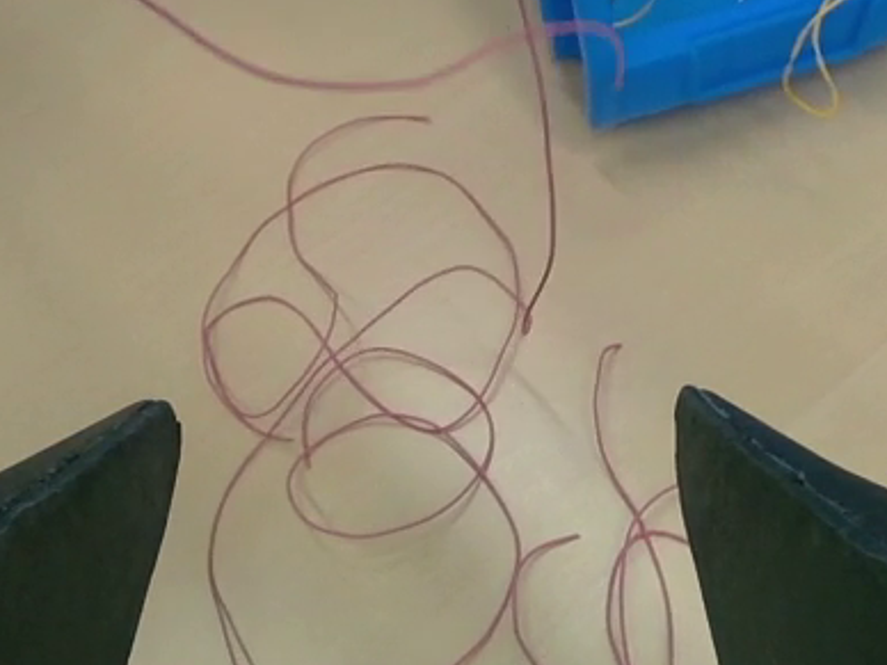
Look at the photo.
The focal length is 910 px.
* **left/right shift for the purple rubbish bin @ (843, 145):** Not in frame
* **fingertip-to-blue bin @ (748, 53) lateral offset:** Right by 12cm
